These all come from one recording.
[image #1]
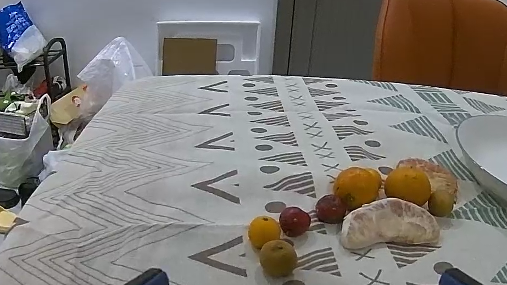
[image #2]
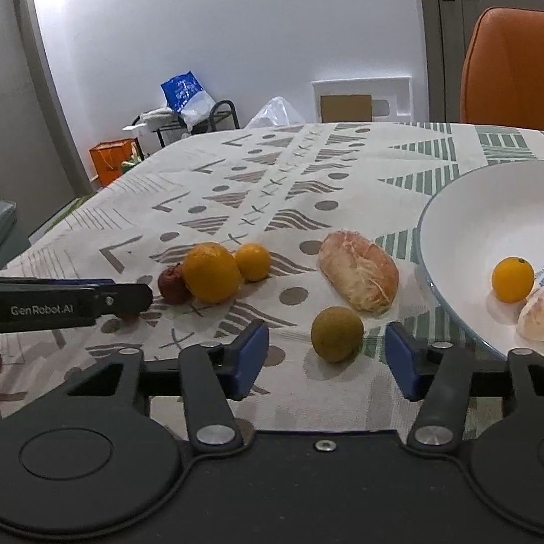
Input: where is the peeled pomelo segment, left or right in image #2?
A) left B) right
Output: B) right
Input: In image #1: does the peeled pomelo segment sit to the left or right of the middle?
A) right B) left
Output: A) right
